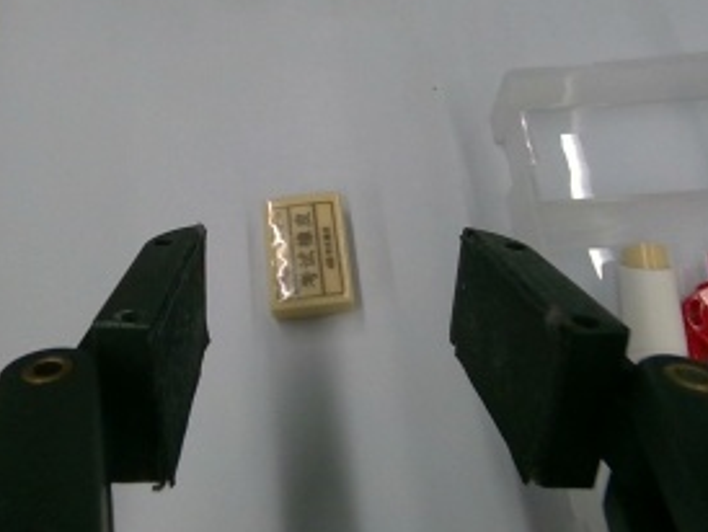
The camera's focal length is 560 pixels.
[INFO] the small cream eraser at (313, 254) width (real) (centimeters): 2
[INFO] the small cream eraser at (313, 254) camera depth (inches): 6
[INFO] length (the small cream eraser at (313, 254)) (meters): 0.03
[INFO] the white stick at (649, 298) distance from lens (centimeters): 14
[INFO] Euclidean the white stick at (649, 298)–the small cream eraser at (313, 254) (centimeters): 9
